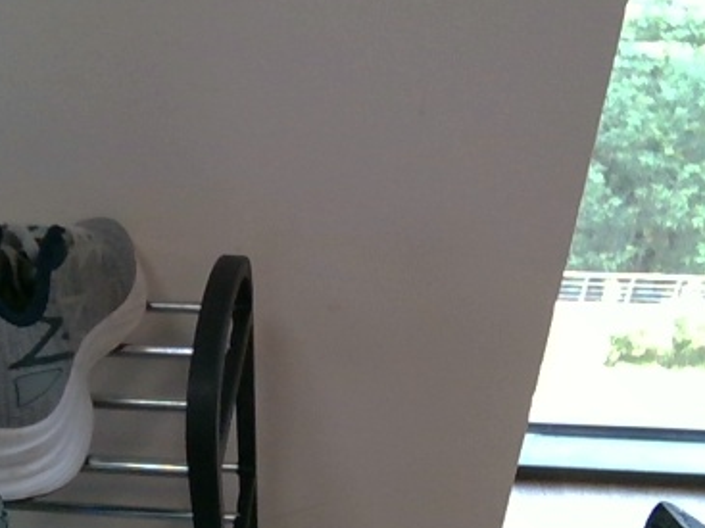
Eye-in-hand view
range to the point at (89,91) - 20 in
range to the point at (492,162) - 22 in
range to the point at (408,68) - 21 in
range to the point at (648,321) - 45 in
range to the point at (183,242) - 22 in
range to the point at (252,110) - 21 in
